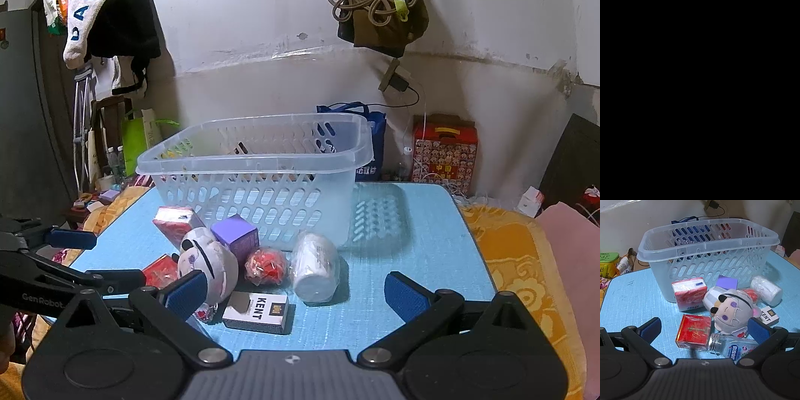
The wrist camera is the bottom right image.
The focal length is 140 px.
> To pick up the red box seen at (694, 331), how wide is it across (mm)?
Something like 51 mm.
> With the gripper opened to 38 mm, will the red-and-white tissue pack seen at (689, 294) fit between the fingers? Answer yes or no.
No
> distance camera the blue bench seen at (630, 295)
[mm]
Its depth is about 329 mm.
